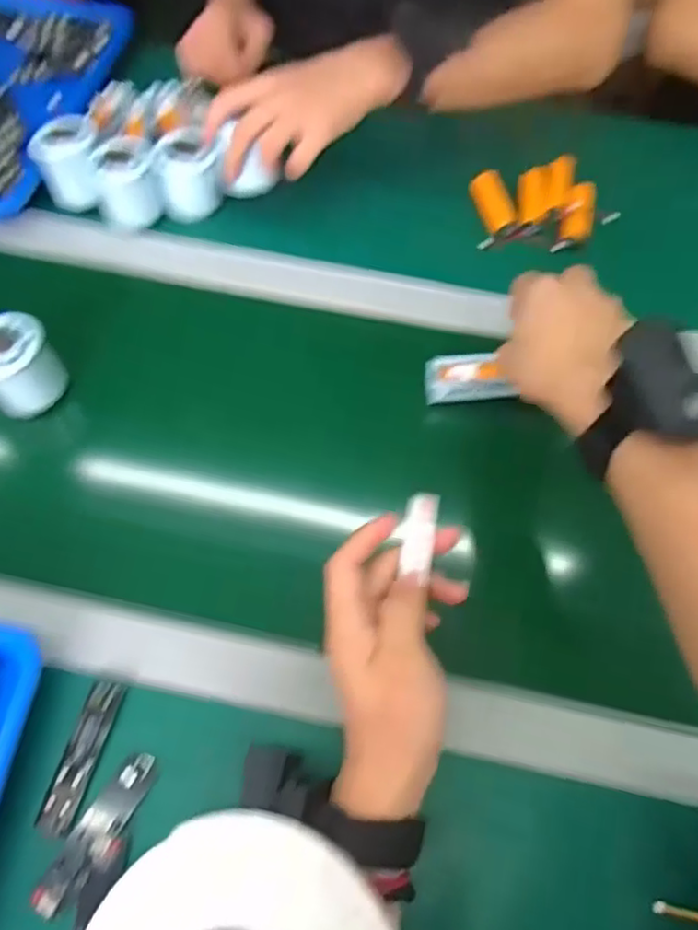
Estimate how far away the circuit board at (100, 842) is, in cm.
39.7
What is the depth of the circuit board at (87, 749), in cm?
41.6
